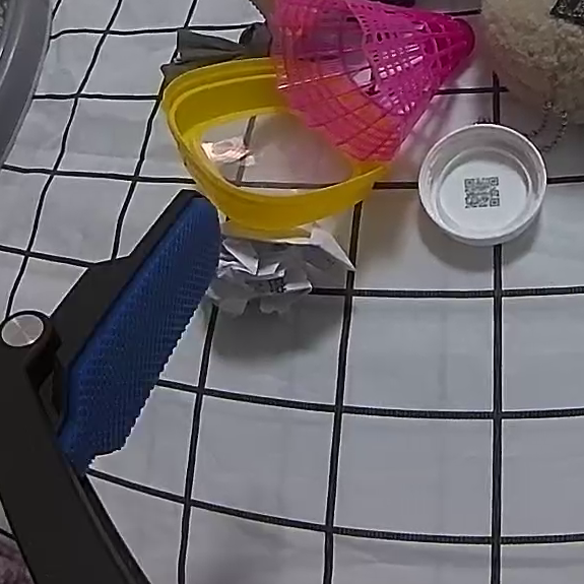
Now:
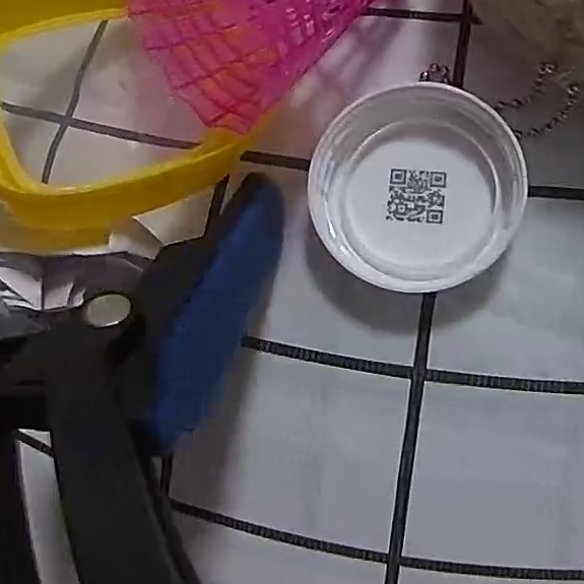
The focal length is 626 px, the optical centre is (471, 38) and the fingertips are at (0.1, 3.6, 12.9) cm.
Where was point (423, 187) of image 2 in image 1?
[485, 187]
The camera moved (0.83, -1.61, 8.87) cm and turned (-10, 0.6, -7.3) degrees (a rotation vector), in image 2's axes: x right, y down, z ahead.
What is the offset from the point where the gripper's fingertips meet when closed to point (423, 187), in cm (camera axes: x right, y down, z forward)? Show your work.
Match in image 1: (485, 187)
Lens distortion: small
Without the rotation = (485, 187) rotated by (10, -0.6, 7.3) degrees = (466, 75)
Shift in y = 75 - 187 = -112 px
Pixels from centre = 75 - 38 = 37 px
Depth = (focal length × move down - pixels from centre × move ahead) / shift = (626 × (-1.61) - 37 × 8.87) / (-112) = (-1007.86 - 328.19) / (-112) = -1336.05 / (-112) = 11.9 cm
Right of the camera = (x - centre x) × depth / focal length = (423 - 471) × 11.9 / 626 = -0.9 cm
Down from the camera = (y - centre y) × depth / focal length = (187 - 38) × 11.9 / 626 = 2.8 cm
From the fingertips = (right, down, depth) - fingertips = (-0.9, 2.8, 11.9) - (0.1, 3.6, 12.9) = (-1.0, -0.8, -1.0) cm
Between the fingers? yes
